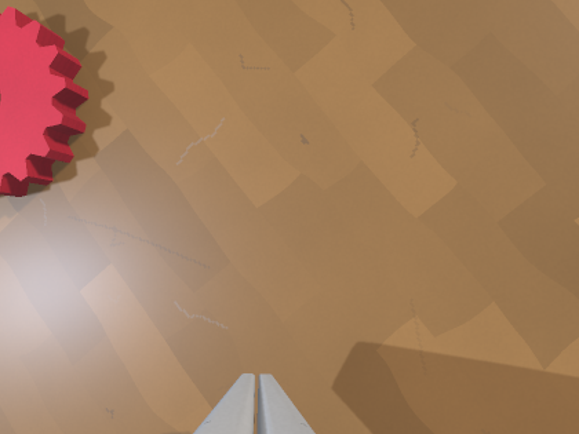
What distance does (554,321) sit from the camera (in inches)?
4.49

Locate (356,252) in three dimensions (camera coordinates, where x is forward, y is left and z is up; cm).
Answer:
(12.3, -1.7, -0.9)

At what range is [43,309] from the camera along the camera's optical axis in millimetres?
138

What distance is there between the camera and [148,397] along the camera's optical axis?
0.429ft

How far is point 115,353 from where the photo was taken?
0.133 metres

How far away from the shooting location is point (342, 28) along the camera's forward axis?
4.99 inches

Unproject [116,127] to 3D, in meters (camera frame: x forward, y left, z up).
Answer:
(0.137, 0.052, 0.027)

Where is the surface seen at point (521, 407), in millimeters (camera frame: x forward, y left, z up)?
(114, -56, -46)

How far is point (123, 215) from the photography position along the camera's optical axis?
5.31 inches

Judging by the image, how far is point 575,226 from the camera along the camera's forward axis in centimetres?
11.4

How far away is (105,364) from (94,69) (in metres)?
0.089

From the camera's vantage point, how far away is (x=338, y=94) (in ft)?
0.413

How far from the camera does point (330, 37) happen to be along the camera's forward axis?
0.127 m
